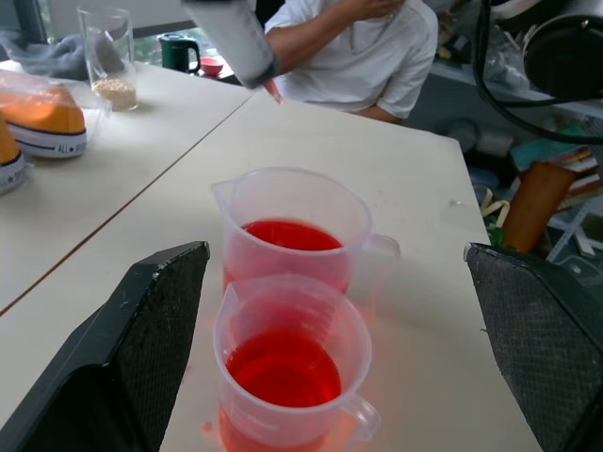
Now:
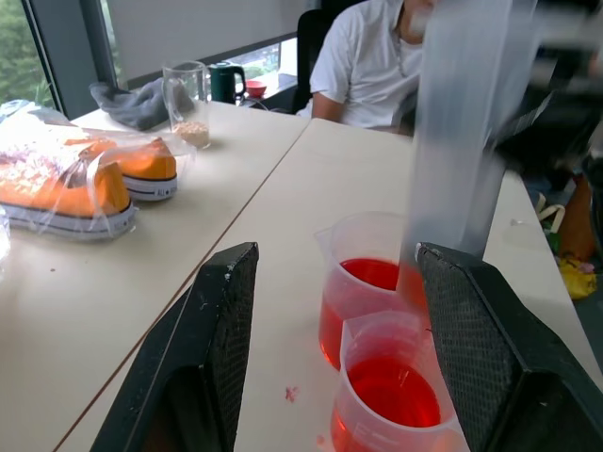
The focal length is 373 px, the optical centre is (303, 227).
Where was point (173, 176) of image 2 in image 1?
[80, 132]
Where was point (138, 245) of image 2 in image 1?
[25, 205]
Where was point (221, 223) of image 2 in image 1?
[133, 186]
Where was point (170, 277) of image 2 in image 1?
[57, 241]
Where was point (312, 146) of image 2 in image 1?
[252, 116]
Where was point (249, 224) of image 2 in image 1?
[165, 189]
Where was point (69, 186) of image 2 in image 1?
out of view
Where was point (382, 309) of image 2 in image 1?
[280, 272]
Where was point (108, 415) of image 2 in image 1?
on the gripper
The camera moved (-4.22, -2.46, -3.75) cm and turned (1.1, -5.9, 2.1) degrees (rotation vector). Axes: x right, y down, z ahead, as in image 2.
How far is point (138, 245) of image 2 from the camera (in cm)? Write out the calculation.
In image 1: (25, 205)
Lens distortion: too large to triangulate
Depth ~ 40.0 cm
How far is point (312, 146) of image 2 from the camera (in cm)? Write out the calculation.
In image 1: (252, 116)
Lens distortion: small
Corrected for the turn = (252, 116) rotated by (-1.1, 5.9, -2.1) degrees = (287, 126)
Disparity in x = 287 - 312 = -25 px
Pixels from centre = 287 - 303 = -16 px
Depth = (focal length * move right - pixels from centre * move ahead) / disparity = (373 * (-4.22) - (-16) * (-3.75)) / (-25) = (-1574.06 - 60) / (-25) = -1634.06 / (-25) = 65.4 cm
